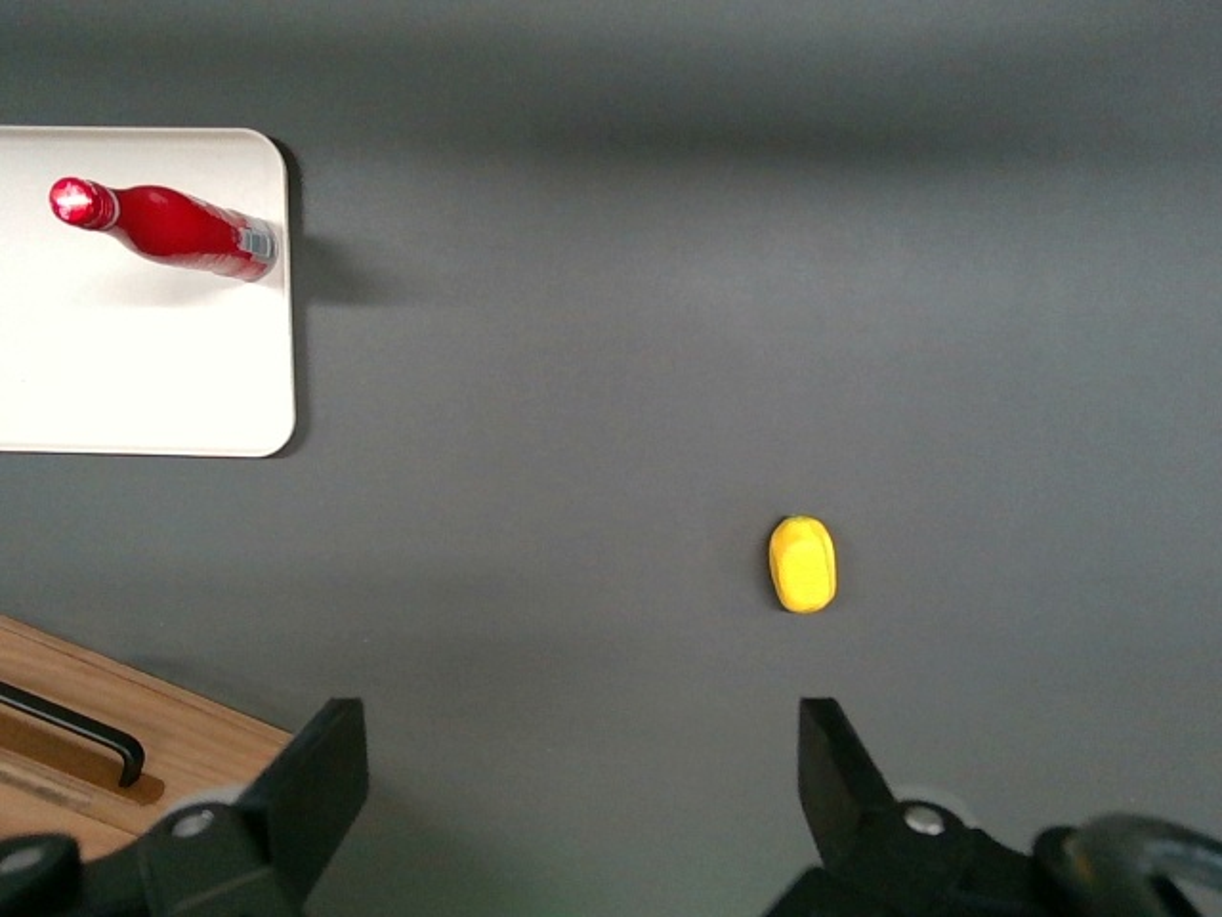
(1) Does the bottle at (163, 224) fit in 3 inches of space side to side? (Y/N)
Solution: Y
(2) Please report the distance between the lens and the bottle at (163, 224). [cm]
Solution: 47.4 centimeters
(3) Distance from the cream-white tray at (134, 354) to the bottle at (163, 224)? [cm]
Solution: 19.3 centimeters
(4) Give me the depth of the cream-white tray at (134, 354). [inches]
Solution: 24.3 inches
